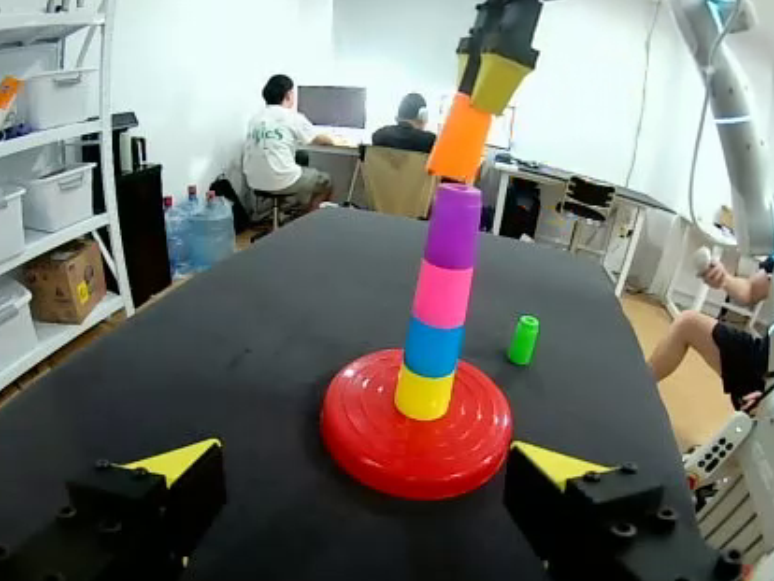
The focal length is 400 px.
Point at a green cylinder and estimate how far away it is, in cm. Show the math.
Pixel: (524, 337)
Endpoints: (516, 366), (531, 313)
Apparent span = sqrt((531 - 516)^2 + (366 - 313)^2) = 55 px
Physical span: about 6.3 cm
Depth = focal length * physical span / apparent span = 400 * 6.3 / 55 = 45.8 cm
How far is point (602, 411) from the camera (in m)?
0.366
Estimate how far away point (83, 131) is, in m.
1.072
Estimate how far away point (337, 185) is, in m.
2.481
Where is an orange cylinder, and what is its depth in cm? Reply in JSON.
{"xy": [458, 139], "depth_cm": 22.3}
